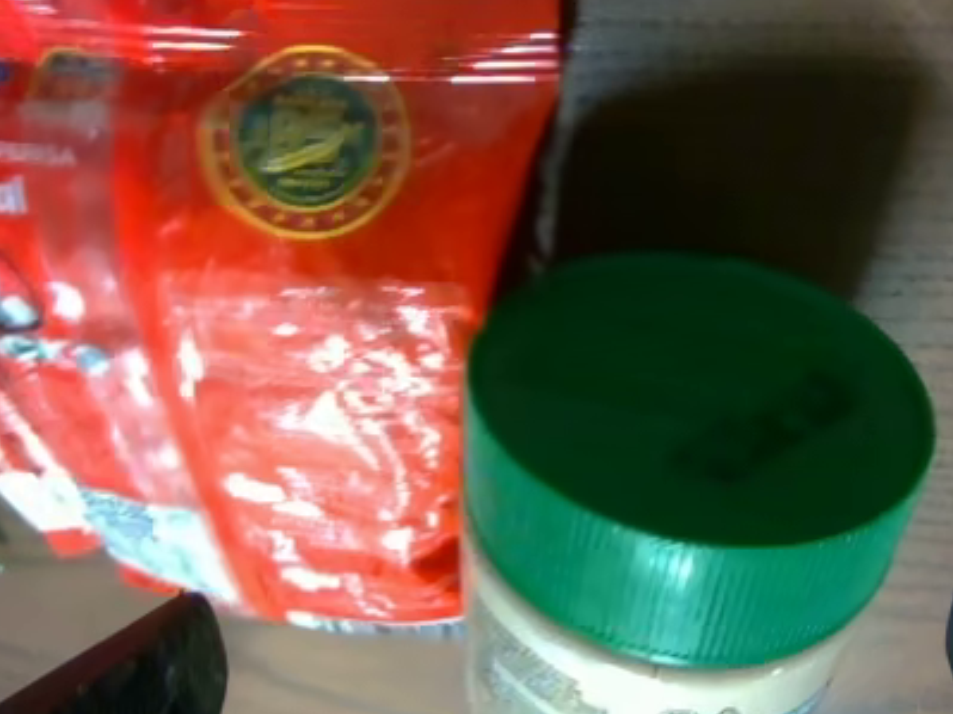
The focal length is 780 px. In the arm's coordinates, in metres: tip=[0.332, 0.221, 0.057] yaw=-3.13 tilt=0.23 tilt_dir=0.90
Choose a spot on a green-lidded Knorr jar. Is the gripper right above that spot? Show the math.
Green-lidded Knorr jar: pixel (703, 414)
Spot straight below the gripper: (570, 619)
Offset right in the image ≈ 0.014 m
Offset up in the image ≈ 0.018 m
Image right, in the arm's axes = (cos(yaw), sin(yaw)) = (cos(-3.13), sin(-3.13)) = (-1.000, -0.012)
Image up, in the arm's axes = (-sin(yaw), cos(yaw)) = (0.012, -1.000)
Move = offset right × image right + offset up × image up = 0.014 × (-1.000, -0.012) + 0.018 × (0.012, -1.000) = (-0.014, -0.018) m
Target = tip + move = (0.332, 0.221) + (-0.014, -0.018) = (0.318, 0.203) m
Length of the move = √((-0.014)² + (-0.018)²) = 0.023 m
Lined up (within 0.02 m)? 0.023 ≥ 0.02, so no
